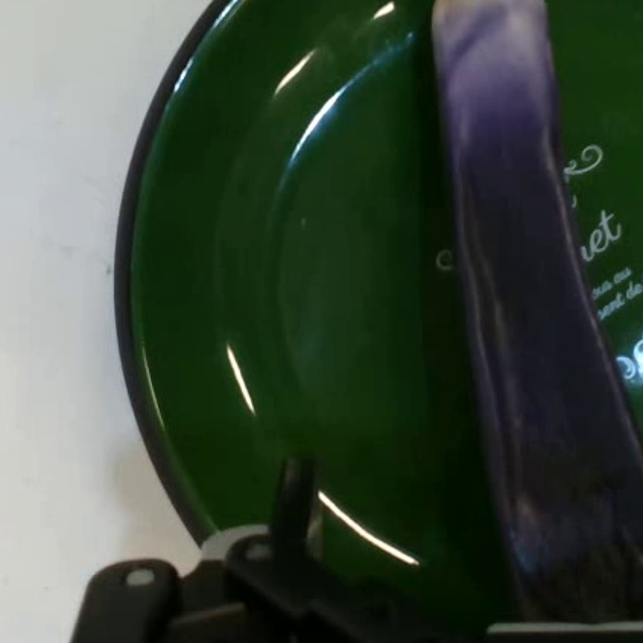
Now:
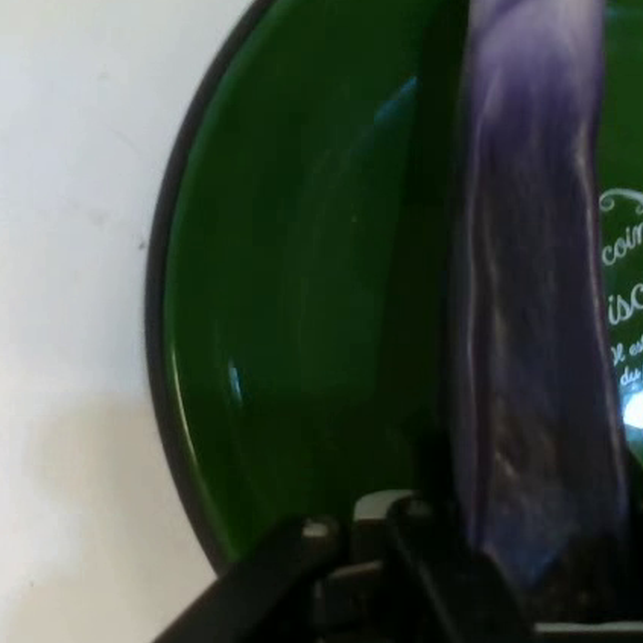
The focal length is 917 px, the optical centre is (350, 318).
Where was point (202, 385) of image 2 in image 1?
[176, 391]
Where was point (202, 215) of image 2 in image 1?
[159, 236]
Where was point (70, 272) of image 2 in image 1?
[50, 304]
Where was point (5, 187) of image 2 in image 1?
out of view
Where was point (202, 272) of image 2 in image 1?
[165, 289]
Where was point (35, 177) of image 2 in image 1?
[10, 221]
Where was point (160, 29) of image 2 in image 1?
[106, 73]
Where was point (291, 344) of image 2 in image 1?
[255, 344]
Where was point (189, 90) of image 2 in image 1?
[138, 125]
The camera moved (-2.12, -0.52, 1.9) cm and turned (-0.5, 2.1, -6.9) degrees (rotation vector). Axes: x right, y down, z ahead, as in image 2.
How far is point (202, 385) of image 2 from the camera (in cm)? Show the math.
Match in image 1: (176, 391)
Lens distortion: small
Corrected for the turn = (176, 391) rotated by (0.5, -2.1, 6.9) degrees = (134, 360)
Parallax in x = 134 - 202 = -68 px
Pixels from centre = 134 - 350 = -216 px
Depth = (focal length × move right - pixels from centre × move ahead) / parallax = (917 × (-2.12) - (-216) × 1.9) / (-68) = (-1944.04 - (-410.4)) / (-68) = -1533.64 / (-68) = 22.6 cm
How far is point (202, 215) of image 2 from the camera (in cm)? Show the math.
Match in image 1: (159, 236)
Lens distortion: small
Corrected for the turn = (159, 236) rotated by (0.5, -2.1, 6.9) degrees = (135, 203)
Parallax in x = 135 - 202 = -67 px
Pixels from centre = 135 - 350 = -215 px
Depth = (focal length × move right - pixels from centre × move ahead) / parallax = (917 × (-2.12) - (-215) × 1.9) / (-67) = (-1944.04 - (-408.5)) / (-67) = -1535.54 / (-67) = 22.9 cm
